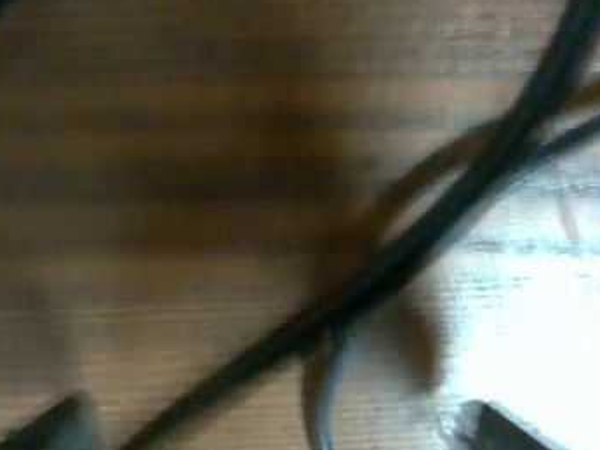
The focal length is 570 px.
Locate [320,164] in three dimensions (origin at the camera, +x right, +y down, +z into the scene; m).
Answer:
(0.003, -0.010, 0.088)

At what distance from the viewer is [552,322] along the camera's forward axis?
102 mm

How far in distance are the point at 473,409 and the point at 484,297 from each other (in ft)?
0.065

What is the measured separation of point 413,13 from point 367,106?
0.015m

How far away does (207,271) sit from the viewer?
9.5cm

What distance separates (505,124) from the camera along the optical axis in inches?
3.41

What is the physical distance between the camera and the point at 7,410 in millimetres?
106

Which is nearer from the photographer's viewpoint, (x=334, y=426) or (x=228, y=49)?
(x=228, y=49)

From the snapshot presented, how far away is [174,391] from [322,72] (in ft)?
0.210

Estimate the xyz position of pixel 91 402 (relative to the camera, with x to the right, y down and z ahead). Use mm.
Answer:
(-39, 33, 105)

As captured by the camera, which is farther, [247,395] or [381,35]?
[247,395]

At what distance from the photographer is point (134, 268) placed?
0.310ft

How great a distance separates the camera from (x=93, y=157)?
0.285 feet

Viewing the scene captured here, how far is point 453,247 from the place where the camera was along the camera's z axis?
95 mm

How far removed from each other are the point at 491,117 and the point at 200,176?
4.6 cm

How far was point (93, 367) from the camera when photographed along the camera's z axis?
102 mm

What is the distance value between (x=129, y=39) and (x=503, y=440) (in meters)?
0.077

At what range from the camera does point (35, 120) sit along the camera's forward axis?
3.31 inches

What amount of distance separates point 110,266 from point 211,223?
19 millimetres

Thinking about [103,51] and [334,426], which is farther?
[334,426]

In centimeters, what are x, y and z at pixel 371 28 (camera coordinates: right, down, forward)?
(1.0, -2.8, 8.1)
